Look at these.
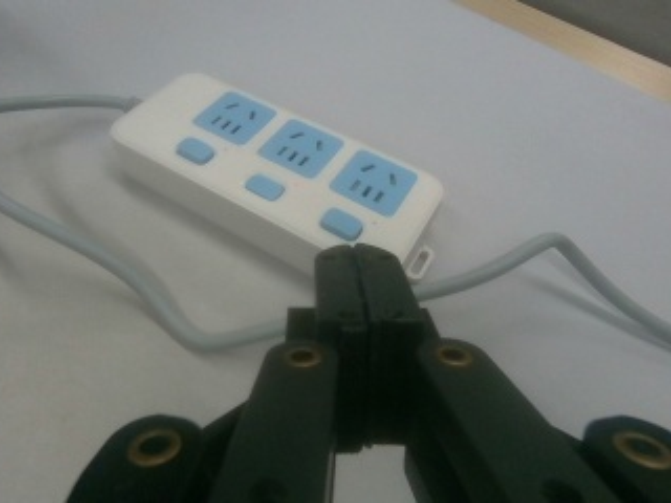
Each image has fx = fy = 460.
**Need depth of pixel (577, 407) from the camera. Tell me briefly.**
Somewhere near 202mm.

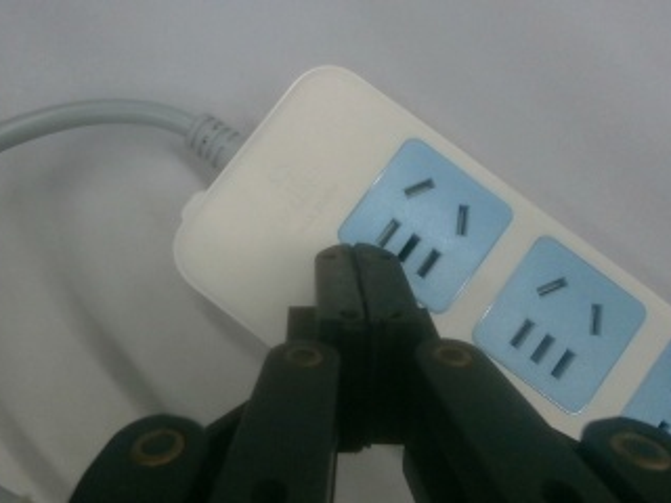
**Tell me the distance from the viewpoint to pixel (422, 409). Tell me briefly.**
69mm, roughly.

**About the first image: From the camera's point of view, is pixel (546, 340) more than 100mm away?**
Yep.

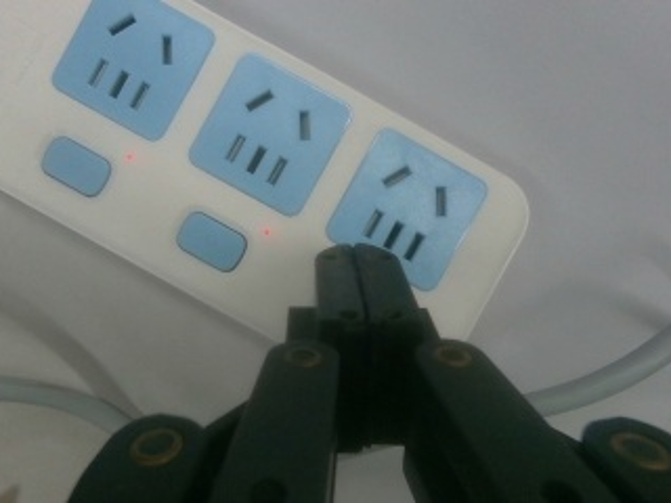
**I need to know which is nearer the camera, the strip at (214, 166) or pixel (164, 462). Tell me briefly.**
That would be pixel (164, 462).

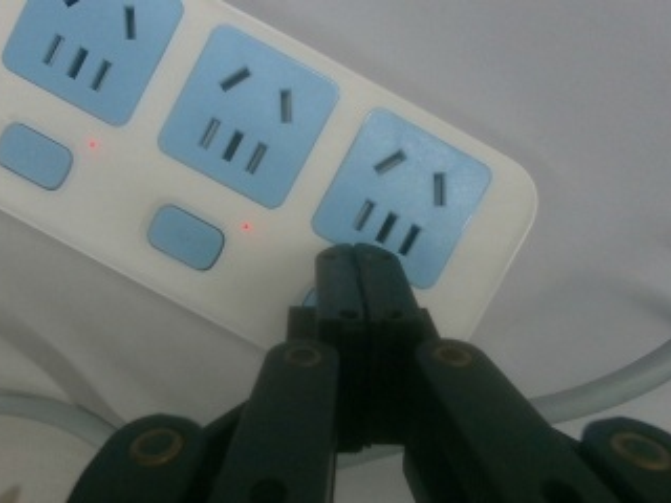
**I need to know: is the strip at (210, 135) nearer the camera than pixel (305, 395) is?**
Nope.

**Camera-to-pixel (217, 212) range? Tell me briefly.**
Maybe 109mm.

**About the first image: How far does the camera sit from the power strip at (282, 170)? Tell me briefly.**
Somewhere near 223mm.

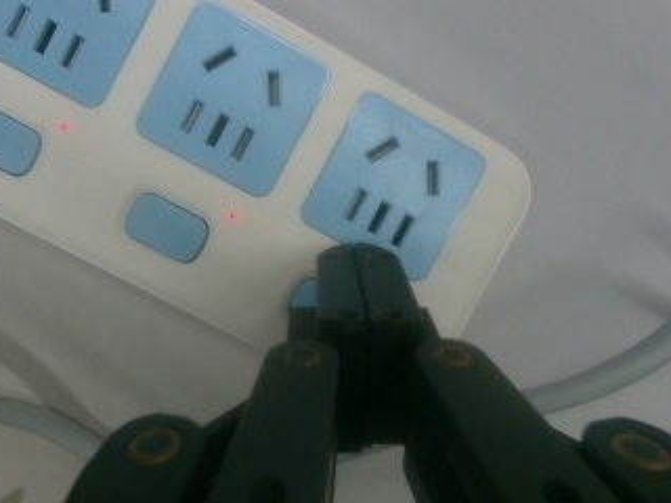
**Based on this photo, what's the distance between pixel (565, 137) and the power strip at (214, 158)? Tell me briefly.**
~107mm

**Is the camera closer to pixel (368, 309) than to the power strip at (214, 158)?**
Yep.

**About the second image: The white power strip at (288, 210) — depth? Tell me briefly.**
116mm from the camera.

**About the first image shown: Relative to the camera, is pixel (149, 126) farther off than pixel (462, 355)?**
Yep.

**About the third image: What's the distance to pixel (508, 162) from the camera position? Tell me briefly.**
I'd estimate 156mm.

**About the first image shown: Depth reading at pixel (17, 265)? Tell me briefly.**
Close to 210mm.

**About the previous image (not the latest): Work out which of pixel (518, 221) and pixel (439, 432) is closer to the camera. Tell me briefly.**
That's pixel (439, 432).

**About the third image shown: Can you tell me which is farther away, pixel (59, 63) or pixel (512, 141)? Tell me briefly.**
Pixel (512, 141) is more distant.

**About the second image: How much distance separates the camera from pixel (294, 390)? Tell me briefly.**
That's 63mm.

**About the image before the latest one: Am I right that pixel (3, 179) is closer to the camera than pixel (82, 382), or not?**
Yep.

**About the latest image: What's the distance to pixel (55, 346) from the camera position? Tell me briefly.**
It's roughly 129mm from the lens.

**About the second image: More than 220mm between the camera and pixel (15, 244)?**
Nope.

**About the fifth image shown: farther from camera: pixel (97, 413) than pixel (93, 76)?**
Yep.

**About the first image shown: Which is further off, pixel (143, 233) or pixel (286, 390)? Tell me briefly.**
I think pixel (143, 233).

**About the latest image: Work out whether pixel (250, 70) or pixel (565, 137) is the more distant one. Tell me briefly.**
Pixel (565, 137) is deeper.

